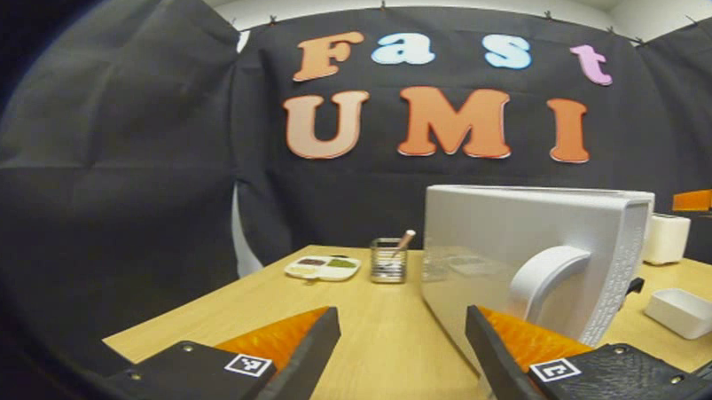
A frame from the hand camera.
Of the point at (x=375, y=153) and the point at (x=285, y=228), nearest the camera position is the point at (x=375, y=153).
The range from the camera to the point at (x=521, y=103) is 84 cm.
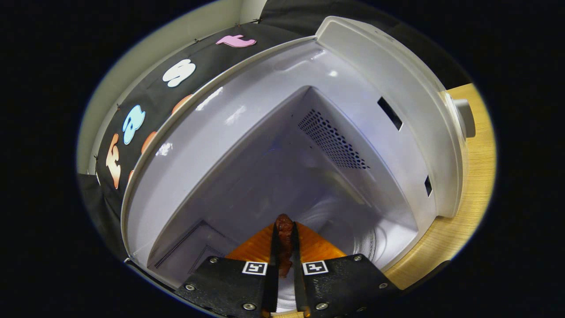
The range from the camera to the point at (x=179, y=105) is 38 cm.
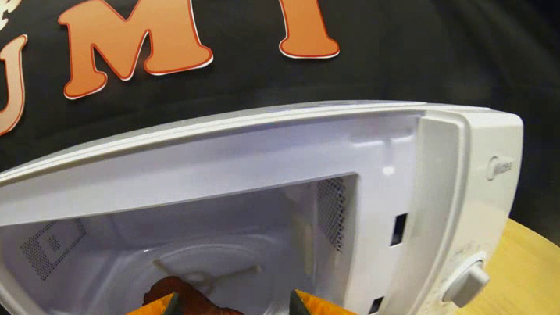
The range from the camera to the point at (x=49, y=233) is 19 cm.
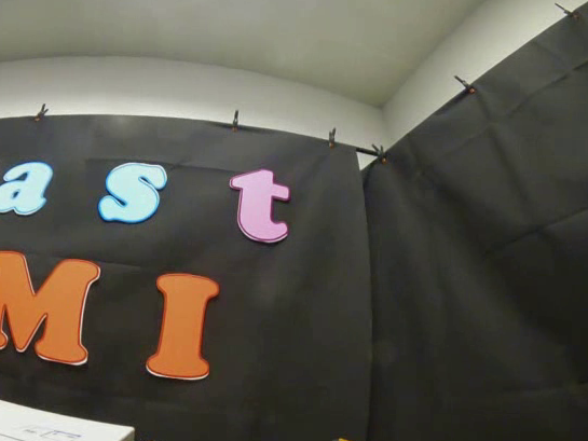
The range from the camera to the point at (x=147, y=382) is 63 cm.
